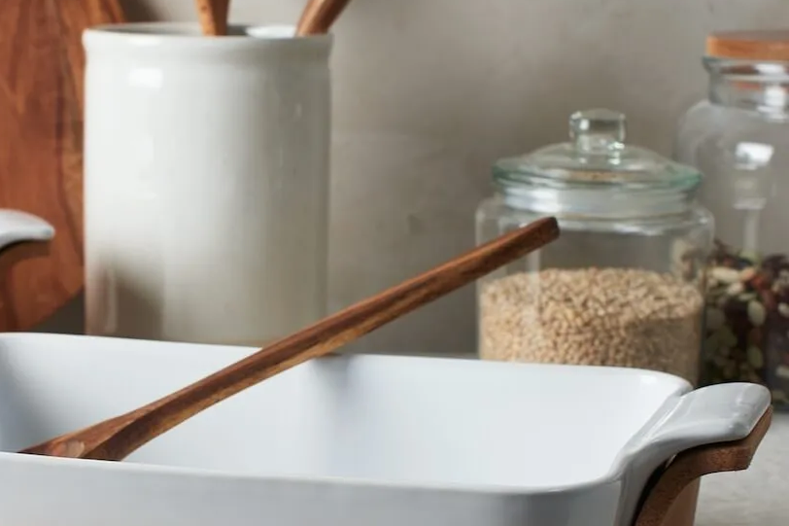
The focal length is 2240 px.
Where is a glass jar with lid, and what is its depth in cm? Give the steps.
Pixel: (598, 256)
Edges: (593, 112), (602, 363)
Apparent size = √((602 - 593)² + (363 - 112)²) = 251 px
Real size ≈ 13.2 cm
Depth = focal length · real size / apparent size = 2240 · 13.2 / 251 = 117.8 cm
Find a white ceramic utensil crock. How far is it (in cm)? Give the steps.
Pixel: (206, 183)
Edges: (206, 36), (206, 341)
Apparent size = 341 - 36 = 305 px
Real size ≈ 16.1 cm
Depth = focal length · real size / apparent size = 2240 · 16.1 / 305 = 118.2 cm
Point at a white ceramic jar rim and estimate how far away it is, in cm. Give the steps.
Pixel: (212, 44)
Edges: (83, 34), (331, 44)
Apparent size = √((331 - 83)² + (44 - 34)²) = 248 px
Real size ≈ 13.1 cm
Depth = focal length · real size / apparent size = 2240 · 13.1 / 248 = 118.3 cm
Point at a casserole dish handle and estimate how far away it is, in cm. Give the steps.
Pixel: (704, 420)
Edges: (636, 450), (768, 392)
Apparent size = √((768 - 636)² + (450 - 392)²) = 144 px
Real size ≈ 5.7 cm
Depth = focal length · real size / apparent size = 2240 · 5.7 / 144 = 88.7 cm
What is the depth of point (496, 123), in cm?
131.3
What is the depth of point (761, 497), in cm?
107.4
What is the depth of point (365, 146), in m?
1.31
